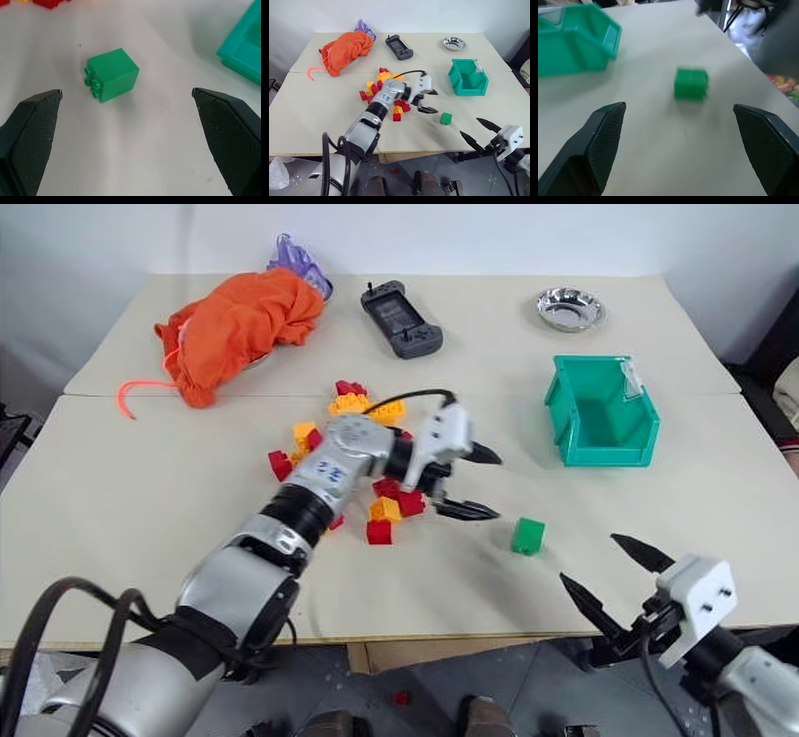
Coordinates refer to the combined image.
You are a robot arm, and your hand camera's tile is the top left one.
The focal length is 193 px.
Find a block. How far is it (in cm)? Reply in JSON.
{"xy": [112, 74], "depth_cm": 17.2}
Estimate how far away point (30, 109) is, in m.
0.072
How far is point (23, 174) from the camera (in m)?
0.062
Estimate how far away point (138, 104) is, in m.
0.194
